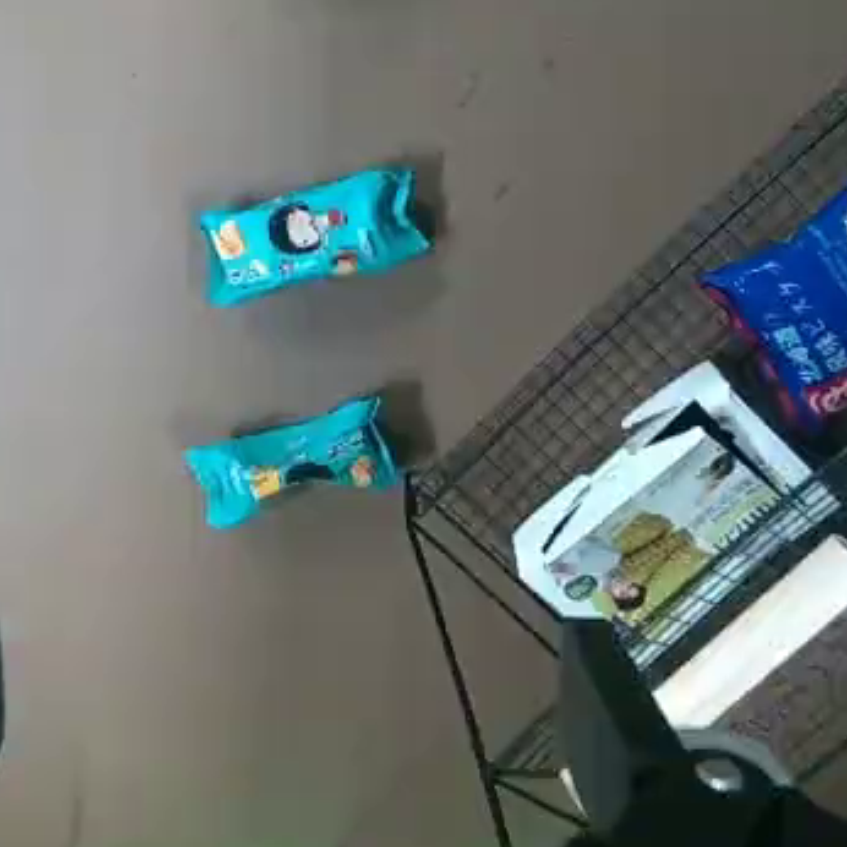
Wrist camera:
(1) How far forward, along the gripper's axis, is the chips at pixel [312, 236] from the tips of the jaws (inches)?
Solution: The axial distance from the jaws to the chips at pixel [312, 236] is 14.8 in.
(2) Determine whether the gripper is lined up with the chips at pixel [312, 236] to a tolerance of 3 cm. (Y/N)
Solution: N.
